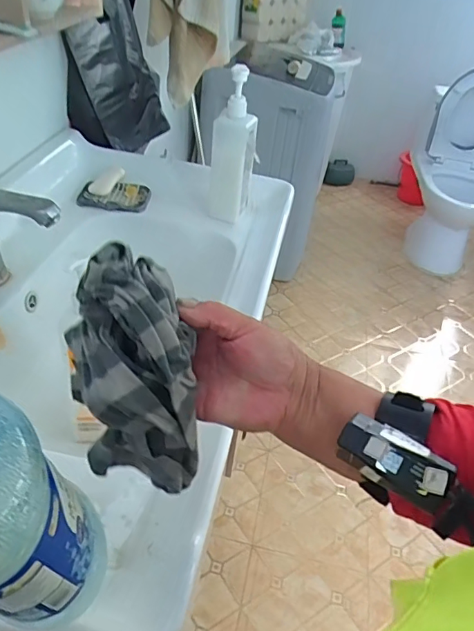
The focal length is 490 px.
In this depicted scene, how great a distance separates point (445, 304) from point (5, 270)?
212.7 centimetres

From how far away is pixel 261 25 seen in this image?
1933 millimetres

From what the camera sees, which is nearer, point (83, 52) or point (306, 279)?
point (83, 52)

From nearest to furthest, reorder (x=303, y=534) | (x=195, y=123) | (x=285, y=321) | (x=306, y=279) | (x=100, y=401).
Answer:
(x=100, y=401) < (x=303, y=534) < (x=195, y=123) < (x=285, y=321) < (x=306, y=279)

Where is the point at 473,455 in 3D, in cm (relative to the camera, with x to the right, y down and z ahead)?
(15.4, 9.1, 31.6)

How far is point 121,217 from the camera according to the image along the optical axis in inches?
32.70

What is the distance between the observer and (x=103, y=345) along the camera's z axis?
318mm

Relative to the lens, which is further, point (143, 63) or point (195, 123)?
point (195, 123)

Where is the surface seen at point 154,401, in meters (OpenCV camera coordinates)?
(-0.054, 0.056, 0.316)

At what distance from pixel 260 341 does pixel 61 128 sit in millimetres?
778

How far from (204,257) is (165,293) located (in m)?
0.527

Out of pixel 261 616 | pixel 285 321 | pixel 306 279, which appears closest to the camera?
pixel 261 616

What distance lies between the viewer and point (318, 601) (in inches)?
46.70

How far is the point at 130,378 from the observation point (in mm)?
311

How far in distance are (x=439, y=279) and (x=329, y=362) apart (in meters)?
0.941

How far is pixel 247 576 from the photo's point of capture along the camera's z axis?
3.975ft

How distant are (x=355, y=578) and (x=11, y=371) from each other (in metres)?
1.032

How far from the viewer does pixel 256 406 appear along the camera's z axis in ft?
1.131

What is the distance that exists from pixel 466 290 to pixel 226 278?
2.007 metres

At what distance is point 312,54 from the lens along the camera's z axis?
6.319 ft

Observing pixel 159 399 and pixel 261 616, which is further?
pixel 261 616

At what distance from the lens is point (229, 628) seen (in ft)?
3.688

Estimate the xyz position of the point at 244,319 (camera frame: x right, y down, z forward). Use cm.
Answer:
(0.5, 0.3, 34.7)
